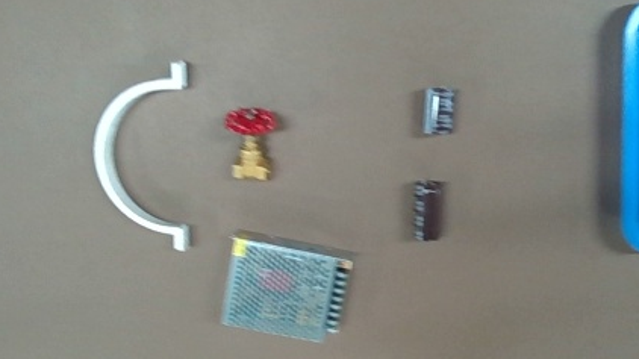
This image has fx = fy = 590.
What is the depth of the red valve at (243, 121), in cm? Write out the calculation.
Real size ≈ 5.2 cm
Opposite edges: (224, 121), (276, 121)
Size in the image = 276 - 224 = 52 px
Distance from the camera = focal length * real size / size in the image = 590 * 5.2 / 52 = 59.0 cm
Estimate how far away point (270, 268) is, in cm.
62.8
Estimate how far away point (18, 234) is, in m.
0.659
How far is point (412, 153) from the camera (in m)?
0.638
